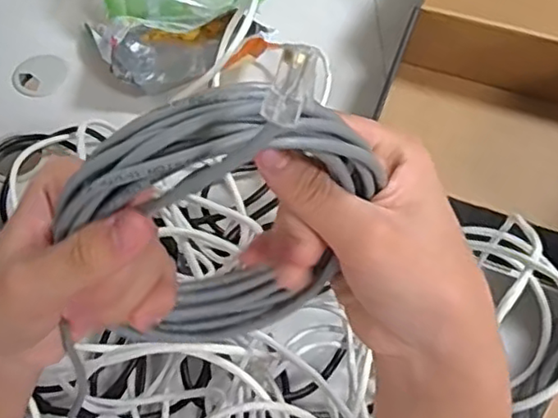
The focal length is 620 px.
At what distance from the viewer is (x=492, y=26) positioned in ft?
2.237

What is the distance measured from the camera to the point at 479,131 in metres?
0.700

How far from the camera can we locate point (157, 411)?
49.1 cm

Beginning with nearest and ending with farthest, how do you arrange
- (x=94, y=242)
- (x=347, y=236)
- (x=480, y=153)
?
(x=94, y=242) < (x=347, y=236) < (x=480, y=153)

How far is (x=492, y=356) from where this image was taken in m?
0.272

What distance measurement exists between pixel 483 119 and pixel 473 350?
491 mm

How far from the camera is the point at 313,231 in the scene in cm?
25.4

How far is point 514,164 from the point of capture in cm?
67.8

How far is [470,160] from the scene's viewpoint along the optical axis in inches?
26.60

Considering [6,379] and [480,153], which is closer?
[6,379]

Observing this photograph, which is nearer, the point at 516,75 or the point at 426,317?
the point at 426,317

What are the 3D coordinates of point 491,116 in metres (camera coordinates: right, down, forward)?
(0.224, -0.101, 0.715)

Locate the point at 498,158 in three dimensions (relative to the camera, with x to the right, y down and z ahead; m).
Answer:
(0.219, -0.053, 0.681)

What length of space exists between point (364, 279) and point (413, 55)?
0.509 metres

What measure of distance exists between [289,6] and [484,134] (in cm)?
26.5

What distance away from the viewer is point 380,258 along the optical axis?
0.249 meters

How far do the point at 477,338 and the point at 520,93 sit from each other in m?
0.504

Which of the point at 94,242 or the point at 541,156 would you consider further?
the point at 541,156

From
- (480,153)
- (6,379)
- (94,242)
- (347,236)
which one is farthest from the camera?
(480,153)

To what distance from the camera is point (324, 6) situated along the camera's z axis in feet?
2.541

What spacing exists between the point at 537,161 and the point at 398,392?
0.456m

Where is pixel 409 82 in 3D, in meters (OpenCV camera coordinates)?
(0.142, -0.143, 0.723)

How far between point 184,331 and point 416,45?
19.99 inches
